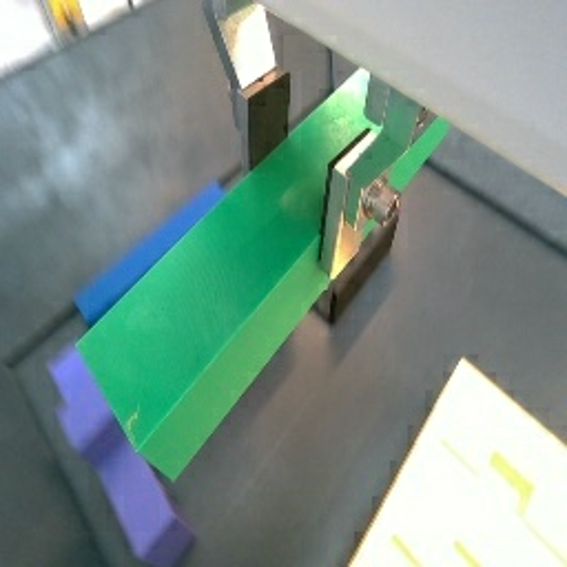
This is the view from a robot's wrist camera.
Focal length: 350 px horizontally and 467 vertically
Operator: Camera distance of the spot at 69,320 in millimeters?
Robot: 406
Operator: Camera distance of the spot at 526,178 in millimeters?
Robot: 450
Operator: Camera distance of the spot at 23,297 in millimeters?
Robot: 383
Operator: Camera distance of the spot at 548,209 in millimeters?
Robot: 438
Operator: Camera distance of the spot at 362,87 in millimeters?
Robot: 177
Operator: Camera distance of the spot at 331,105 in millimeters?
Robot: 172
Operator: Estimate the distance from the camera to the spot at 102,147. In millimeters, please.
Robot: 420
